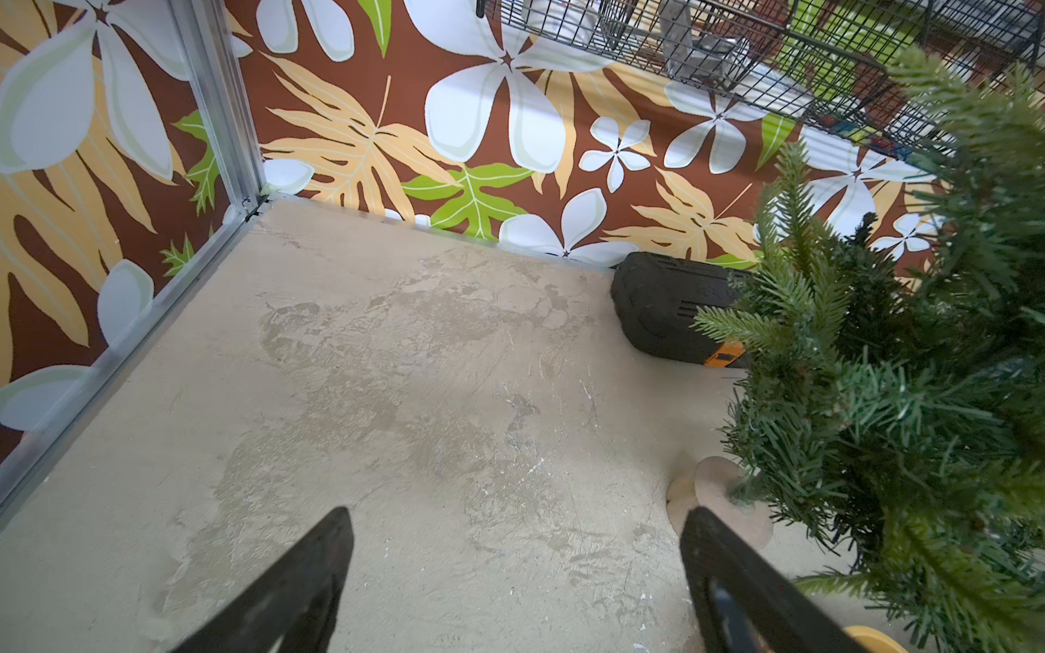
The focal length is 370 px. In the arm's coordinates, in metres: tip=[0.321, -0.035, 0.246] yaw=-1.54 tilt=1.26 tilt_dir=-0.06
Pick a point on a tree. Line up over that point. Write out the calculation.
Tree: at (887, 427)
Spot straight below the gripper: (432, 643)
Offset right in the picture ≈ 0.162 m
Offset up in the picture ≈ 0.049 m
Picture right, in the arm's axes = (cos(yaw), sin(yaw)) = (cos(-1.54), sin(-1.54)) = (0.031, -1.000)
Picture up, in the arm's axes = (-sin(yaw), cos(yaw)) = (1.000, 0.031)
Move = offset right × picture right + offset up × picture up = 0.162 × (0.031, -1.000) + 0.049 × (1.000, 0.031) = (0.054, -0.160) m
New position = tip + move = (0.321, -0.035) + (0.054, -0.160) = (0.375, -0.195) m
Distance to move = √(0.054² + (-0.160)²) = 0.169 m
Lined up already (within 0.02 m)? 0.169 ≥ 0.02, so no
